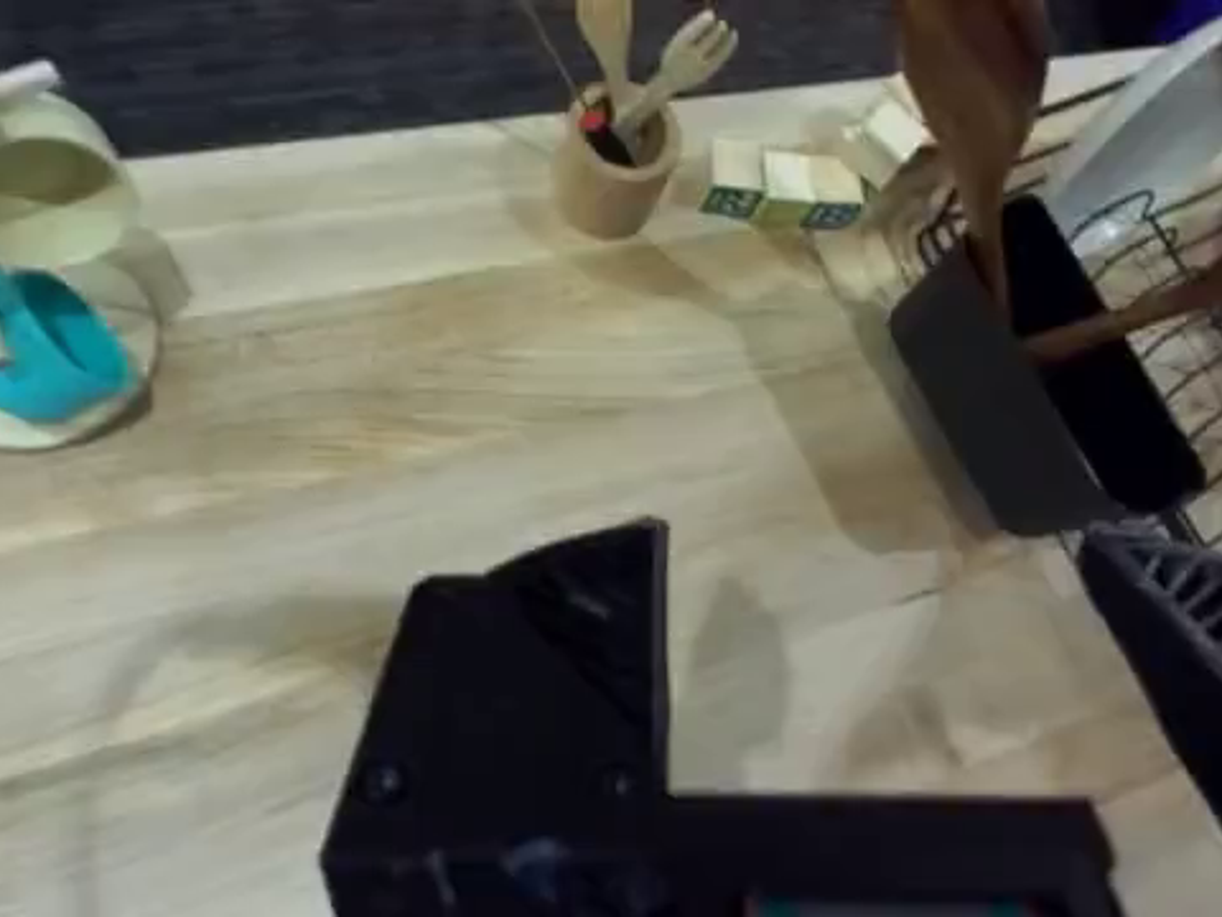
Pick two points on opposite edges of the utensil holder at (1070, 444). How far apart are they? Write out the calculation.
True span ~ 14.0 cm
Edge pixels: (952, 253), (1114, 518)
Span in the image = sqrt((1114 - 952)**2 + (518 - 253)**2) = 311 px
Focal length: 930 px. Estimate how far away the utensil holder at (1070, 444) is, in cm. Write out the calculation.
Depth = focal length * true span / span in the image = 930 * 14.0 / 311 = 41.9 cm
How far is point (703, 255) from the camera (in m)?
0.53
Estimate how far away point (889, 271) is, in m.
0.56
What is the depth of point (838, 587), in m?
0.50
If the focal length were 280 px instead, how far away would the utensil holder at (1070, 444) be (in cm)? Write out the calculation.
Depth = focal length * true span / span in the image = 280 * 14.0 / 311 = 12.6 cm
